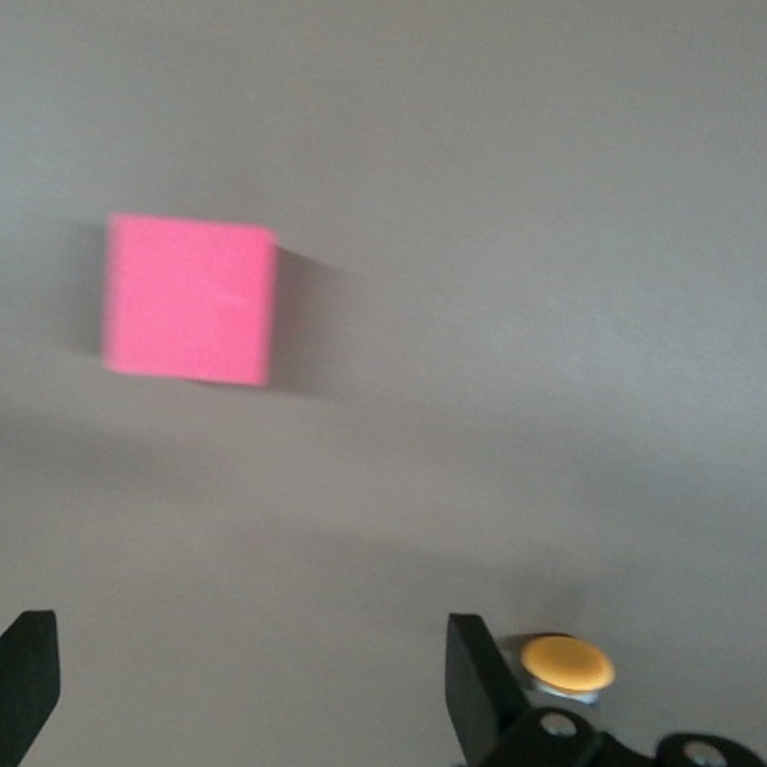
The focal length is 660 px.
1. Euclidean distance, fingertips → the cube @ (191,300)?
approx 13.2 cm
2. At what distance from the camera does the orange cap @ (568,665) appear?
Estimated at 31.6 cm.
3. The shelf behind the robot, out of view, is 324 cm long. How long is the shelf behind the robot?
The shelf is 324 cm long.
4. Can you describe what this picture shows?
A pink block and a small item with a round yellow-orange top sit on a plain grey surface, with the black fingers of a gripper at the bottom edge.
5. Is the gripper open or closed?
The gripper is open.
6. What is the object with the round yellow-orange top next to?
It is next to the right-hand finger of the black gripper.
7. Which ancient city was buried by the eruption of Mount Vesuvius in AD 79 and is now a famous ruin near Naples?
That city was Pompeii.
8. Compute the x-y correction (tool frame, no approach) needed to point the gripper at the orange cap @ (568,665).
Move the gripper 14.2 cm to the right and 7.8 cm down.
